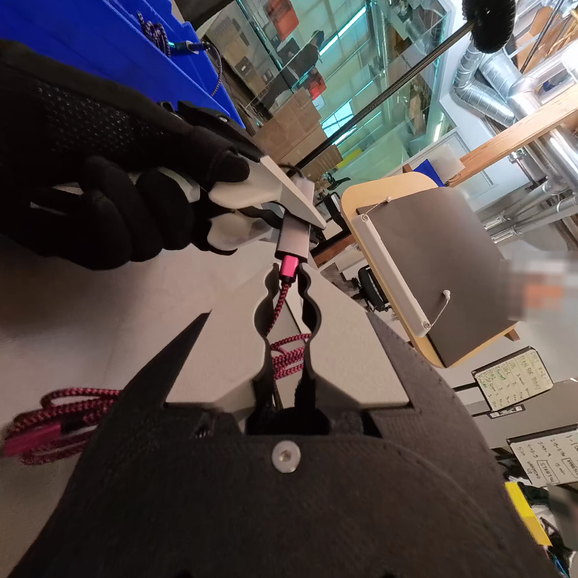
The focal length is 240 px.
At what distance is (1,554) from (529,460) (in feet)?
6.327

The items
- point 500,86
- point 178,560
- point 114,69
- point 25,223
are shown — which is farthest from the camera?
point 500,86

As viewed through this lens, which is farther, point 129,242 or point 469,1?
point 469,1

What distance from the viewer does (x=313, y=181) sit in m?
4.077

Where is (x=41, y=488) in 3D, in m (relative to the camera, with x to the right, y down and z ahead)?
(-0.119, 0.096, 0.116)

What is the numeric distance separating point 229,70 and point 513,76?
4.349m

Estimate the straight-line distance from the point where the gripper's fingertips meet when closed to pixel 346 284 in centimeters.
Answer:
419.8

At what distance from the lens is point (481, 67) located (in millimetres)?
2711

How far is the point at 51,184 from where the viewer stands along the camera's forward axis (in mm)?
121

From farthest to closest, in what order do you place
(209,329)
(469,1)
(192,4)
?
(469,1) → (192,4) → (209,329)

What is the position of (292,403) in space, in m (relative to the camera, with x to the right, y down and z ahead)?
(0.005, 0.144, 0.304)

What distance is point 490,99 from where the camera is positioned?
2803mm

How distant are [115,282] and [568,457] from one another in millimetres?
1986

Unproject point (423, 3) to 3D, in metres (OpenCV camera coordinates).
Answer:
(1.757, -3.745, 3.177)

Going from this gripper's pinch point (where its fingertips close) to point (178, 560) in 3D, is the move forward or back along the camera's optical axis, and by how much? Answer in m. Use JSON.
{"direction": "back", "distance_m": 0.115}

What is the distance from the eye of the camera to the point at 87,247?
0.131m

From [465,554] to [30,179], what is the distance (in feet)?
0.627

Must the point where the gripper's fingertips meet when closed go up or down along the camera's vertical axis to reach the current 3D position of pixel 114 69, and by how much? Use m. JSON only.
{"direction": "up", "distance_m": 0.188}

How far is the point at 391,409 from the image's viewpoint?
2.46 inches

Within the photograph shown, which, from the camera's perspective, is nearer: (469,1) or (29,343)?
(29,343)

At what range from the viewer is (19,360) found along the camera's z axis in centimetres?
13.1

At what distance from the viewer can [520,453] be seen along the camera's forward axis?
4.116ft

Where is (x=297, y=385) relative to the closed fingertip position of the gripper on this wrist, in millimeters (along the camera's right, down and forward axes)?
(11, 141, 164)

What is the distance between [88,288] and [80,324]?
2.9 centimetres

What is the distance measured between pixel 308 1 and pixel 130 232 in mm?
6393

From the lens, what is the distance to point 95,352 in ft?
0.527

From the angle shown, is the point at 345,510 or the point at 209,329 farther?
the point at 209,329
